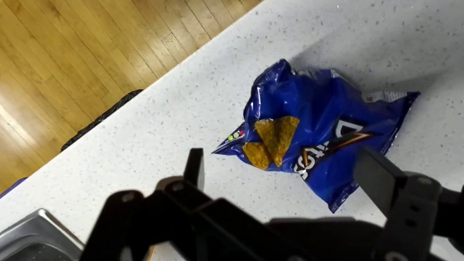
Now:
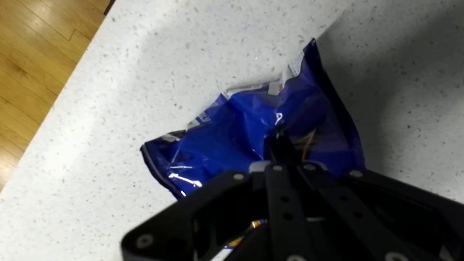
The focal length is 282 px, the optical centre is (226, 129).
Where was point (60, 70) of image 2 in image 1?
[94, 20]
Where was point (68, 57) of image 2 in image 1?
[105, 10]
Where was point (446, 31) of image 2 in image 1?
out of view
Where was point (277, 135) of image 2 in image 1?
moved
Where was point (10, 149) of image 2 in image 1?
[23, 83]
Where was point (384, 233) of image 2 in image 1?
on the gripper
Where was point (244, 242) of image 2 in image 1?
on the gripper
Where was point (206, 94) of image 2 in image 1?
hidden
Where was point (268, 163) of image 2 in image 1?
on the gripper
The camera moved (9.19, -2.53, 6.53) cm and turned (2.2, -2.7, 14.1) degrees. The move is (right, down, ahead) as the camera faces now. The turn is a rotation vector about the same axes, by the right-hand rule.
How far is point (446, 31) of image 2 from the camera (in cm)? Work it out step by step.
Same point in image 1: out of view, so can't triangulate
Estimated depth ≈ 17.7 cm
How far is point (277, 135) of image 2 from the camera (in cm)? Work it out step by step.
Same point in image 1: it moved, so can't triangulate
Estimated depth ≈ 15.6 cm
